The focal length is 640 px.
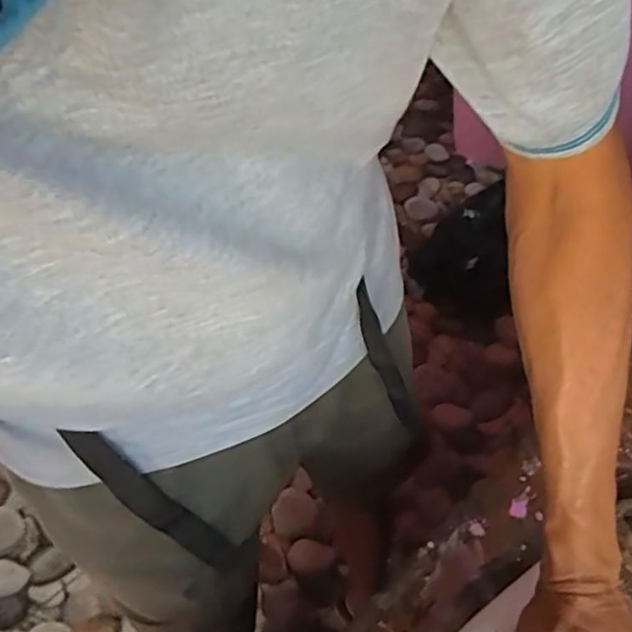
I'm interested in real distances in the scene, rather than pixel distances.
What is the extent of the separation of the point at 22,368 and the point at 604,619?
0.966 feet

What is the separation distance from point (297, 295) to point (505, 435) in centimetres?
109.0

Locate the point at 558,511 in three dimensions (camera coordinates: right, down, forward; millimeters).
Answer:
(131, 106, 316)

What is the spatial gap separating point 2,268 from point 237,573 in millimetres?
445

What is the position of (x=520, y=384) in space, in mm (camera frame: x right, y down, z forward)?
(460, 155, 1346)

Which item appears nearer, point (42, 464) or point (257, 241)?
point (257, 241)

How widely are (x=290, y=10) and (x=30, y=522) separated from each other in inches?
54.45

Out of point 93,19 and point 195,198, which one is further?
point 195,198

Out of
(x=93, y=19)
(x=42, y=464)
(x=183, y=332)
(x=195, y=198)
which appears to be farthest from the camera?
(x=42, y=464)

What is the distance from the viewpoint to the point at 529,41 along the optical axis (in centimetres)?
24.3

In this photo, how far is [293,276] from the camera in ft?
1.080

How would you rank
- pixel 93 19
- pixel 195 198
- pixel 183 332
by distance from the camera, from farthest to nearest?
pixel 183 332 > pixel 195 198 > pixel 93 19

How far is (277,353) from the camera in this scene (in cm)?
37.7

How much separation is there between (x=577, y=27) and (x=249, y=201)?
0.523 ft

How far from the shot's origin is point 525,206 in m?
0.332

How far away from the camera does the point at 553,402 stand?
321 mm

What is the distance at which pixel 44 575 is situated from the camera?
51.06 inches

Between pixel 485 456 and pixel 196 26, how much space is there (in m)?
1.179

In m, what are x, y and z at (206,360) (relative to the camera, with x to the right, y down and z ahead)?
(-0.052, 0.026, 0.350)

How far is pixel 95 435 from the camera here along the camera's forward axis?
1.501 feet

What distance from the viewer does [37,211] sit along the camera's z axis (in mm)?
226

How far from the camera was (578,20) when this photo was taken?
24.3 centimetres

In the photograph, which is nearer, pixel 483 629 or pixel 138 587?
pixel 483 629
